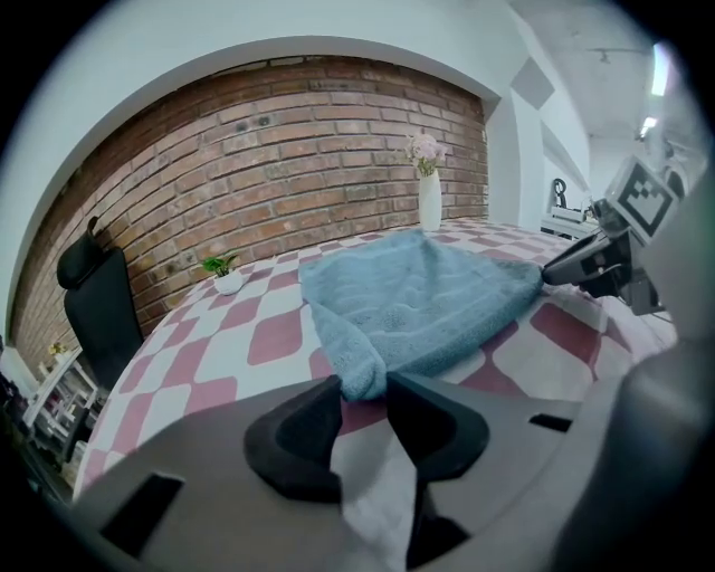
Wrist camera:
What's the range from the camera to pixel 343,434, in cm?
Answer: 9 centimetres
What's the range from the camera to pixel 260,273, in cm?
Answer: 40 centimetres
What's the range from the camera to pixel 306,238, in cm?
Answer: 56 centimetres
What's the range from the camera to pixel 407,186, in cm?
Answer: 60 centimetres
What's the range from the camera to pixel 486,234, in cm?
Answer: 44 centimetres
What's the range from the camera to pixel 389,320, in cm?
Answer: 16 centimetres
